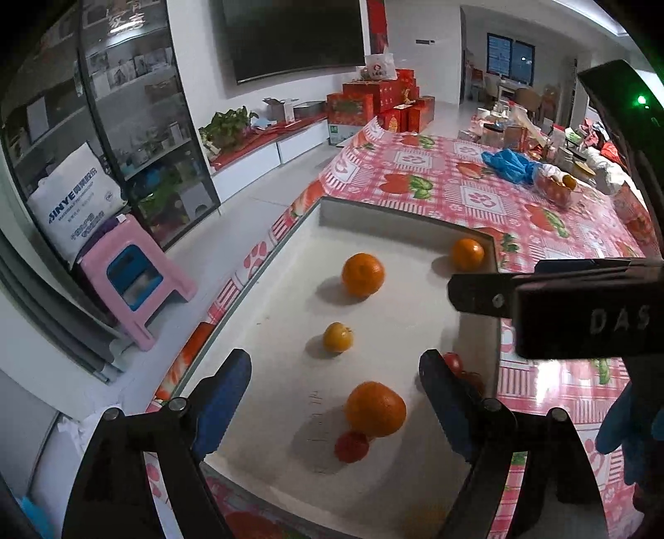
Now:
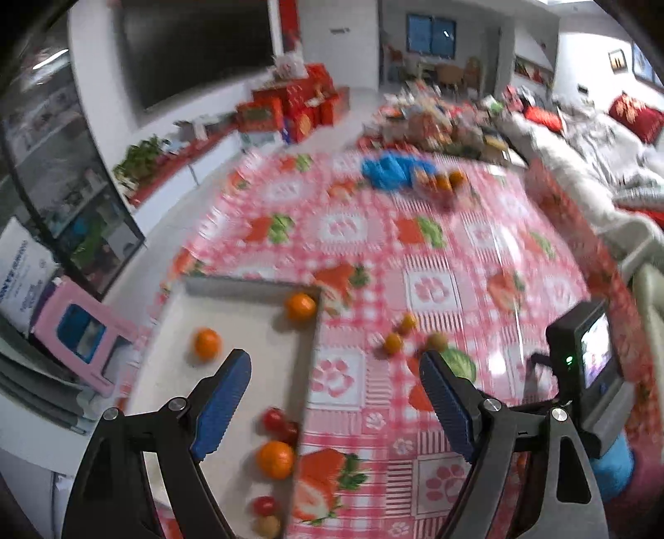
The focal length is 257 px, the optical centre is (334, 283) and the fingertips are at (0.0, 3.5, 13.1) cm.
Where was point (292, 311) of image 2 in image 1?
[461, 254]
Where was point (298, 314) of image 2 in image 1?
[471, 257]
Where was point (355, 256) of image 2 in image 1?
[500, 224]
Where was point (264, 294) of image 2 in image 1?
[417, 237]
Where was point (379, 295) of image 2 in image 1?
[528, 263]
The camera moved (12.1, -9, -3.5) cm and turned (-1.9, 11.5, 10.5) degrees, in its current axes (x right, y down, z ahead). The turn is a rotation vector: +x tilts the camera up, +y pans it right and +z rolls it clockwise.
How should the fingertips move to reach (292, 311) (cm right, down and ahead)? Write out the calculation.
Match in image 1: (461, 254)
Lens distortion: too large to triangulate
Depth ≈ 28.8 cm
Right of the camera = (x − centre x) × depth ÷ focal length = (292 − 334) × 28.8 ÷ 257 = -4.7 cm
Down from the camera = (y − centre y) × depth ÷ focal length = (311 − 283) × 28.8 ÷ 257 = 3.1 cm
Offset = (right, down, depth) − fingertips = (-4.7, 3.1, 28.8) − (0.0, 3.5, 13.1) = (-4.7, -0.4, 15.7) cm
Between the fingers? no
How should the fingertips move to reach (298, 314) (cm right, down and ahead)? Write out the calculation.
Match in image 1: (471, 257)
Lens distortion: too large to triangulate
Depth ≈ 28.7 cm
Right of the camera = (x − centre x) × depth ÷ focal length = (298 − 334) × 28.7 ÷ 257 = -4.0 cm
Down from the camera = (y − centre y) × depth ÷ focal length = (314 − 283) × 28.7 ÷ 257 = 3.5 cm
Offset = (right, down, depth) − fingertips = (-4.0, 3.5, 28.7) − (0.0, 3.5, 13.1) = (-4.0, 0.0, 15.6) cm
Between the fingers? no
